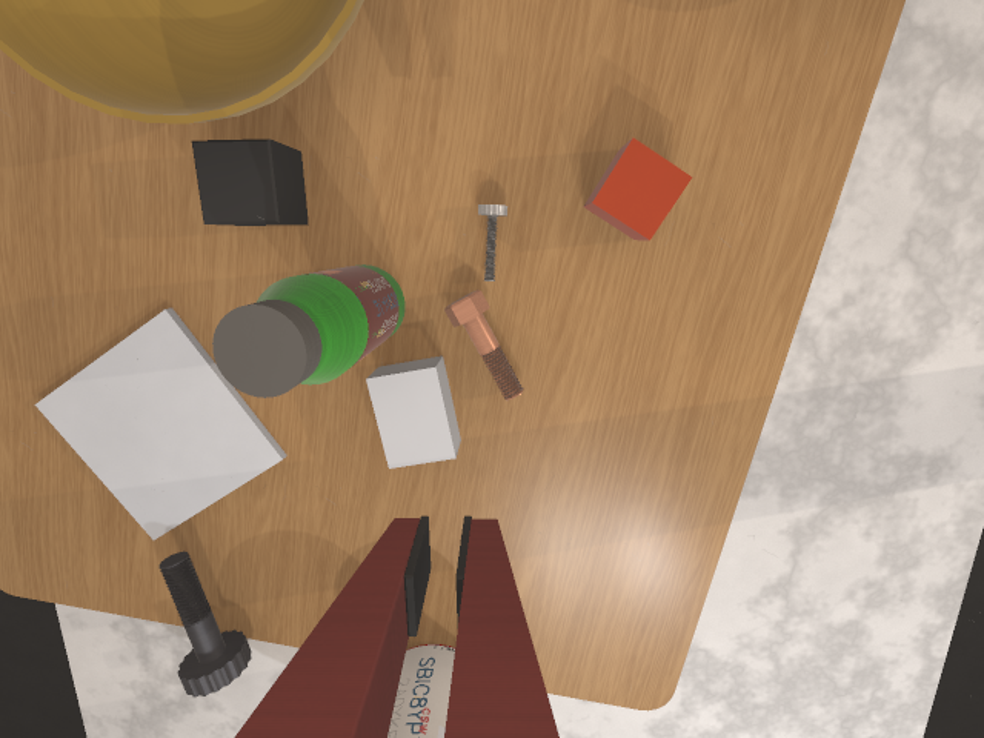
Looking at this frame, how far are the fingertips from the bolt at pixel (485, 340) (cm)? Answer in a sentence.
From the end effector fingertips to the bolt at pixel (485, 340) it is 14.8cm.
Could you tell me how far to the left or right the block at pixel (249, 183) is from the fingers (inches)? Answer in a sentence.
The TCP must translate sideways to align with the block at pixel (249, 183), by 3.9in to the left.
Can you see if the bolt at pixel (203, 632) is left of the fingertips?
yes
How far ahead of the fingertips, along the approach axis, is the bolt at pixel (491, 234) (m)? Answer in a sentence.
Along the tool axis, the bolt at pixel (491, 234) sits beyond the tool tip by 0.155m.
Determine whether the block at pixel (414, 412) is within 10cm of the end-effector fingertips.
no
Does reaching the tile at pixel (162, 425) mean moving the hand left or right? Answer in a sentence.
From the hand's current position, the tile at pixel (162, 425) is to the left.
